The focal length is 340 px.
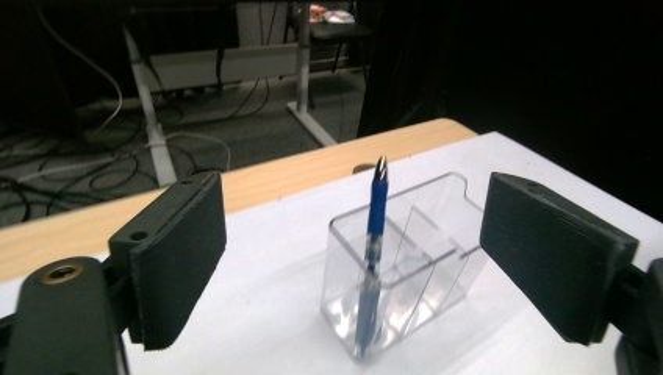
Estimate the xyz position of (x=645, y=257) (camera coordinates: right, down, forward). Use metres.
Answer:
(0.342, 0.076, 0.368)

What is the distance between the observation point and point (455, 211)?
0.947ft

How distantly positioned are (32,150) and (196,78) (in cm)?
76.5

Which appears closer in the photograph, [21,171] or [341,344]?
[341,344]

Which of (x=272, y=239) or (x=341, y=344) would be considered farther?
(x=272, y=239)

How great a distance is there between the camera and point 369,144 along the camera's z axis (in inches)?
21.26

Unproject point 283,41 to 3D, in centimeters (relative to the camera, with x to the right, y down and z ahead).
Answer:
(-28.1, -85.9, 198.3)

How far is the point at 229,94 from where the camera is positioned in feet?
6.670

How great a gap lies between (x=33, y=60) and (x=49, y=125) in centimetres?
26.2

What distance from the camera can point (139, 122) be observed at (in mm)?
1700

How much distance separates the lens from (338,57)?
2.318m

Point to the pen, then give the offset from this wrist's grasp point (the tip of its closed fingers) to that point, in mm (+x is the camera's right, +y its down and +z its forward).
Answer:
(376, 235), offset (21, 25, 118)

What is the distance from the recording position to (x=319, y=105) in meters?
2.013

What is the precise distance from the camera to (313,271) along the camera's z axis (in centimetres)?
31.7

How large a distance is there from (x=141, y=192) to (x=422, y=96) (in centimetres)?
118.3

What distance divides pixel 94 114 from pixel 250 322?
6.210 ft

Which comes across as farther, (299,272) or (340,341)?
(299,272)

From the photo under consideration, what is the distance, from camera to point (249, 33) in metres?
1.773
